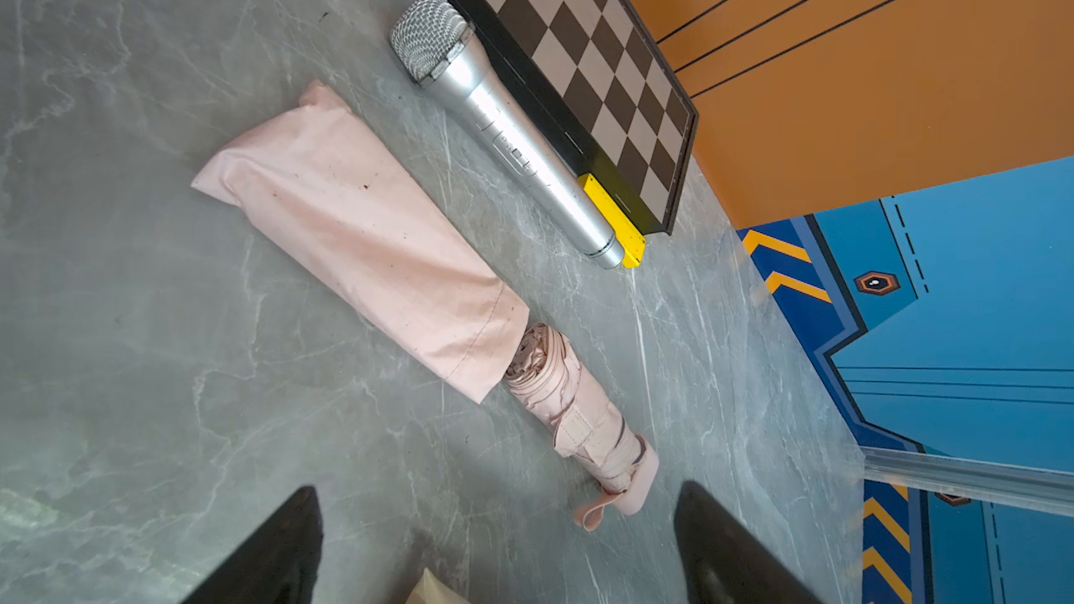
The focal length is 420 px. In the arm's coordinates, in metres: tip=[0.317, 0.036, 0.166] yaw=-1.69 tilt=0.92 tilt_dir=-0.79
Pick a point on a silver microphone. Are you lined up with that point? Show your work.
Silver microphone: at (442, 54)
Where the gripper would land if lowered vertically: (308, 426)
Error right in the image ~ 0.046 m
Error up in the image ~ 0.196 m
Image right, in the arm's axes = (cos(yaw), sin(yaw)) = (cos(-1.69), sin(-1.69)) = (-0.119, -0.993)
Image up, in the arm's axes = (-sin(yaw), cos(yaw)) = (0.993, -0.119)
Move = error right * image right + error up * image up = 0.046 * (-0.119, -0.993) + 0.196 * (0.993, -0.119) = (0.189, -0.069) m
New position = tip + move = (0.317, 0.036) + (0.189, -0.069) = (0.506, -0.033) m
Distance to move = sqrt(0.189**2 + (-0.069)**2) = 0.201 m
Lined up (within 0.02 m)? 0.201 >= 0.02, so no
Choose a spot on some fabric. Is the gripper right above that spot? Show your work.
Fabric: at (321, 187)
Where the gripper would land if lowered vertically: (308, 426)
Error right in the image ~ -0.010 m, ignoring height (the point only appears right of the landing spot because of the viewpoint)
Error up in the image ~ 0.111 m
Image right, in the arm's axes = (cos(yaw), sin(yaw)) = (cos(-1.69), sin(-1.69)) = (-0.119, -0.993)
Image up, in the arm's axes = (-sin(yaw), cos(yaw)) = (0.993, -0.119)
Move = error right * image right + error up * image up = -0.010 * (-0.119, -0.993) + 0.111 * (0.993, -0.119) = (0.111, -0.003) m
New position = tip + move = (0.317, 0.036) + (0.111, -0.003) = (0.428, 0.033) m
Distance to move = sqrt(0.111**2 + (-0.003)**2) = 0.111 m
Lined up (within 0.02 m)? 0.111 >= 0.02, so no
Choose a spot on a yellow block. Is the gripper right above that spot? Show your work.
Yellow block: at (630, 237)
Where the gripper would land if lowered vertically: (308, 426)
Error right in the image ~ 0.260 m
Error up in the image ~ 0.134 m
Image right, in the arm's axes = (cos(yaw), sin(yaw)) = (cos(-1.69), sin(-1.69)) = (-0.119, -0.993)
Image up, in the arm's axes = (-sin(yaw), cos(yaw)) = (0.993, -0.119)
Move = error right * image right + error up * image up = 0.260 * (-0.119, -0.993) + 0.134 * (0.993, -0.119) = (0.102, -0.274) m
New position = tip + move = (0.317, 0.036) + (0.102, -0.274) = (0.419, -0.238) m
Distance to move = sqrt(0.102**2 + (-0.274)**2) = 0.292 m
Lined up (within 0.02 m)? 0.292 >= 0.02, so no
